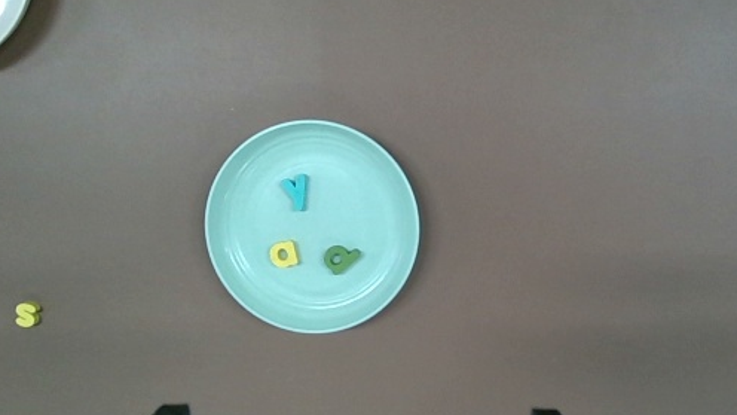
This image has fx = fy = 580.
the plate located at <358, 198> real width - 19.7cm
